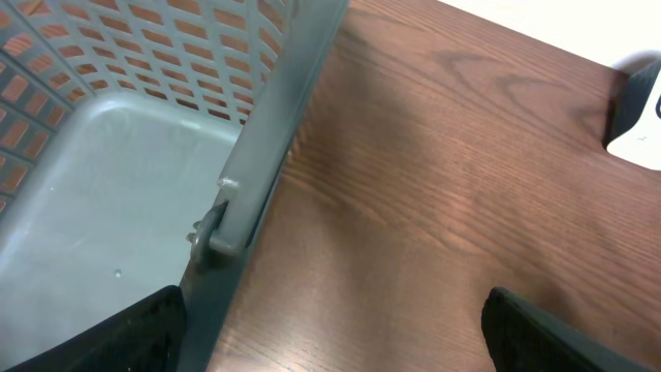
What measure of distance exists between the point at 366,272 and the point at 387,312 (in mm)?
49

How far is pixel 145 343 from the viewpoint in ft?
0.252

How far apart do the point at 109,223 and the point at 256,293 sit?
16.8cm

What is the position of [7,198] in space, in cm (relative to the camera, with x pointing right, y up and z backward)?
(-31.1, -1.2, -31.8)

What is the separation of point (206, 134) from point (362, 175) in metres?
0.186

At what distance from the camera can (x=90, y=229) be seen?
34.0 cm

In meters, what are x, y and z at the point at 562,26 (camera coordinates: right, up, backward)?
(0.330, 0.231, -0.477)

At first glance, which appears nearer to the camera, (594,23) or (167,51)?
(167,51)

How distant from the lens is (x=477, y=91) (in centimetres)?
46.2

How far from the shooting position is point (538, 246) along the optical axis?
406 millimetres

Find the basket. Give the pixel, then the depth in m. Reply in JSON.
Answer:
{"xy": [258, 177], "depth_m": 0.113}

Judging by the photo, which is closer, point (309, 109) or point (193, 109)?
point (193, 109)

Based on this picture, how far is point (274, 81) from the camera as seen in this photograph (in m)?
0.124

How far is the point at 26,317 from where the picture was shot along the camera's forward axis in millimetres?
315

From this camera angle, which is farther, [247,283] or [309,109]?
[309,109]

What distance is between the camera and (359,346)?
1.162ft

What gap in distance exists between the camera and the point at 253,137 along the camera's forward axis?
0.381 feet

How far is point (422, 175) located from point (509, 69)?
0.218 m
